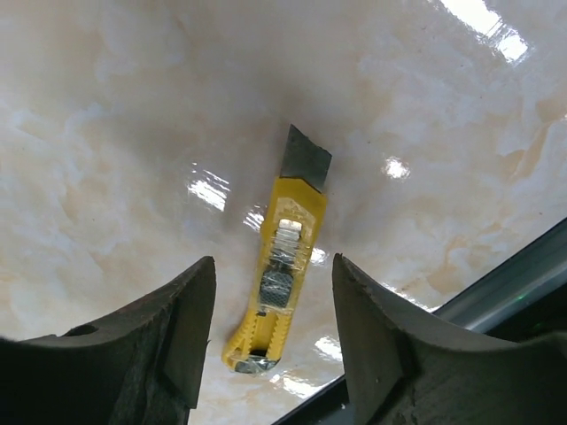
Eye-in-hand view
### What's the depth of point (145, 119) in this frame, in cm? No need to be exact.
That's 13 centimetres.

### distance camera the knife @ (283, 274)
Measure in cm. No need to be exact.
The depth is 16 centimetres.

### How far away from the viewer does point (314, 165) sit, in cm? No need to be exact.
Maybe 13 centimetres.

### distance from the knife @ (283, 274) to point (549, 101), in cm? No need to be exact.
~12 centimetres

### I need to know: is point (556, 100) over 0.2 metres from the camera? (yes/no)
no

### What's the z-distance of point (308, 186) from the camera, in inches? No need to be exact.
I'd say 5 inches.

